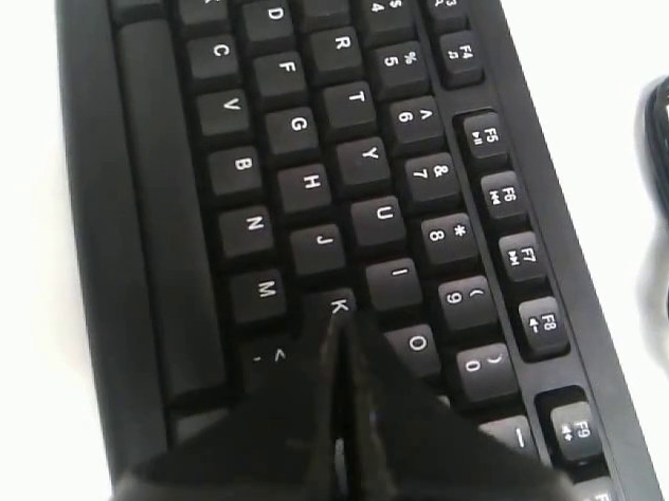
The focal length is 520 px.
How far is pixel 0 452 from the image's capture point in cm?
15.0

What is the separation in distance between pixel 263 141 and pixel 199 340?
2.39 inches

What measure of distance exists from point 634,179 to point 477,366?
0.093 m

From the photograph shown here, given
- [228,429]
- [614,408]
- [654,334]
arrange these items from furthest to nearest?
[654,334] → [614,408] → [228,429]

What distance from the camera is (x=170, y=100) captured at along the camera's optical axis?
0.512 feet

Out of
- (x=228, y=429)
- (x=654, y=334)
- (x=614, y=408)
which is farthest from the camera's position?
(x=654, y=334)

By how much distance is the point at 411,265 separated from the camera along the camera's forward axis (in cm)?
14.8

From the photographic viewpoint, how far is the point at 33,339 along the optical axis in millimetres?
155

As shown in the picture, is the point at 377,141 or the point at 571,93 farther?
the point at 571,93

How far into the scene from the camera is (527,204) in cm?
15.4

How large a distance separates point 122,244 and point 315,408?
0.320ft

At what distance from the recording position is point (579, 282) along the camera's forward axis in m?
0.151

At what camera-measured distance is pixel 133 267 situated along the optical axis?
0.149 m

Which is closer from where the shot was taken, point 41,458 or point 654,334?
point 41,458

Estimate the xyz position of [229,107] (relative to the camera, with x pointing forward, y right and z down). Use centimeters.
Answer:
(15.6, -3.2, -4.3)

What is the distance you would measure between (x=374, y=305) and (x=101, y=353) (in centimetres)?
7.7

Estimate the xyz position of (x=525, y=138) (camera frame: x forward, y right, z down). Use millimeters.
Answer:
(159, 58, -34)

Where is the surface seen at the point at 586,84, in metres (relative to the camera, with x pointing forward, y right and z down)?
(0.186, 0.090, -0.060)

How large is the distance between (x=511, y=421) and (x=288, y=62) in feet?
0.397

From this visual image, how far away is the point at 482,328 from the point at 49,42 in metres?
0.165

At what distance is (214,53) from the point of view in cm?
15.9

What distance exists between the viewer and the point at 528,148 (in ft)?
0.519

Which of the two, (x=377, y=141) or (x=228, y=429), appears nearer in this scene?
(x=228, y=429)
